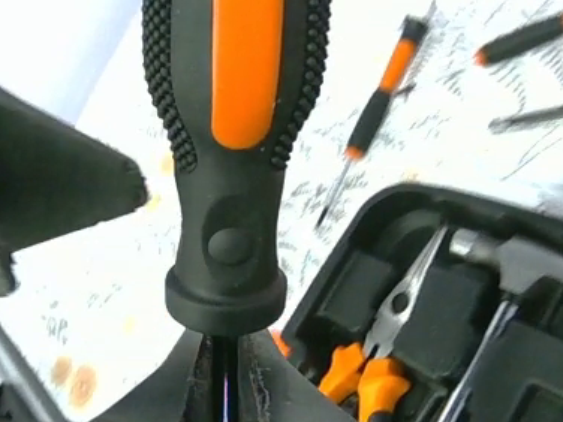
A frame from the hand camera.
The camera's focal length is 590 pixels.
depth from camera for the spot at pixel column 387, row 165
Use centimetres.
The spot at pixel column 387, row 165 sits about 36.0 centimetres away.
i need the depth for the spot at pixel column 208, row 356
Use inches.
Around 4.3 inches.
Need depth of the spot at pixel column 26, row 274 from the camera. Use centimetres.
It's 58.4 centimetres away.
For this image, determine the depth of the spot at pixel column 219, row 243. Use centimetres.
10.3 centimetres.
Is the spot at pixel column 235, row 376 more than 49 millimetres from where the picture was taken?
yes
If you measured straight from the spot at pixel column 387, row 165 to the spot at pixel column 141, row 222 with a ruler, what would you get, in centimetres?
Straight line: 22.8 centimetres.
